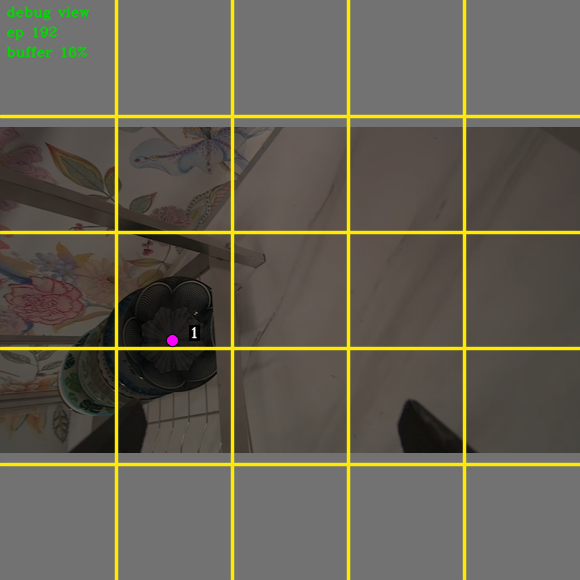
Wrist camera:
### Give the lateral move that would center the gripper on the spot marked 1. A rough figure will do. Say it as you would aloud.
Eleven centimetres to the left.

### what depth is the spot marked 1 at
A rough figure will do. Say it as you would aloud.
Thirty centimetres.

